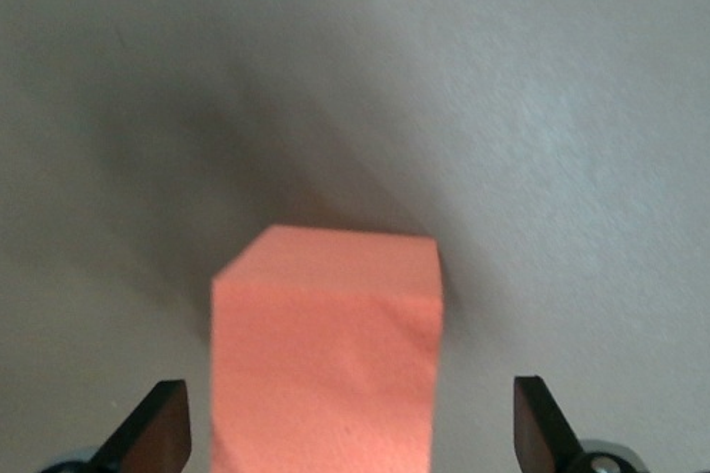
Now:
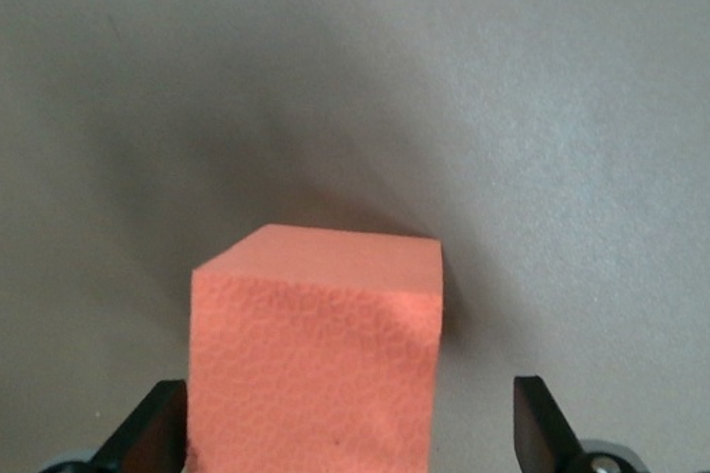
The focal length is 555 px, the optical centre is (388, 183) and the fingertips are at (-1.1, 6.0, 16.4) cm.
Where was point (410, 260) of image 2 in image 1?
[410, 263]
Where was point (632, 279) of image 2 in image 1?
[612, 273]
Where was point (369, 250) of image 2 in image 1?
[369, 251]
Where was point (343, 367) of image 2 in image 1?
[353, 366]
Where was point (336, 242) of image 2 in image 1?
[337, 242]
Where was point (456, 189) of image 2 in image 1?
[450, 191]
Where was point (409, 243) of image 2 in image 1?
[407, 244]
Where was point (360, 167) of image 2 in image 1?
[358, 170]
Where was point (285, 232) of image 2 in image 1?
[291, 234]
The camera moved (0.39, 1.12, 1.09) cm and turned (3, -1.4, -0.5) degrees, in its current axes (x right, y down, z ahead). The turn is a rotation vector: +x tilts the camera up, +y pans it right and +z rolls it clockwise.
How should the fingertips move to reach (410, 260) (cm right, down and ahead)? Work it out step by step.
Match in image 1: (410, 263)
Lens distortion: small
Corrected for the turn = (410, 263) rotated by (-3, 1.4, 0.5) degrees = (423, 293)
Parallax in y = 293 - 260 = 33 px
Pixels from centre = 293 - 183 = 110 px
Depth = (focal length · move down - pixels from centre · move ahead) / parallax = (555 · 1.12 - 110 · 1.09) / 33 = (621.6 - 119.9) / 33 = 501.7 / 33 = 15.2 cm
Right of the camera = (x - centre x) · depth / focal length = (410 - 388) · 15.2 / 555 = 0.6 cm
Down from the camera = (y - centre y) · depth / focal length = (260 - 183) · 15.2 / 555 = 2.1 cm
From the fingertips = (right, down, depth) - fingertips = (0.6, 2.1, 15.2) - (-1.1, 6.0, 16.4) = (1.7, -3.9, -1.2) cm
Between the fingers? no
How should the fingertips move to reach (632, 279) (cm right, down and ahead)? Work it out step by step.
Match in image 1: (612, 273)
Lens distortion: small
Corrected for the turn = (612, 273) rotated by (-3, 1.4, 0.5) degrees = (629, 306)
Parallax in y = 306 - 279 = 27 px
Pixels from centre = 306 - 183 = 123 px
Depth = (focal length · move down - pixels from centre · move ahead) / parallax = (555 · 1.12 - 123 · 1.09) / 27 = (621.6 - 134.07) / 27 = 487.53 / 27 = 18.1 cm
Right of the camera = (x - centre x) · depth / focal length = (632 - 388) · 18.1 / 555 = 8.0 cm
Down from the camera = (y - centre y) · depth / focal length = (279 - 183) · 18.1 / 555 = 3.1 cm
From the fingertips = (right, down, depth) - fingertips = (8.0, 3.1, 18.1) - (-1.1, 6.0, 16.4) = (9.1, -2.9, 1.7) cm
Between the fingers? no
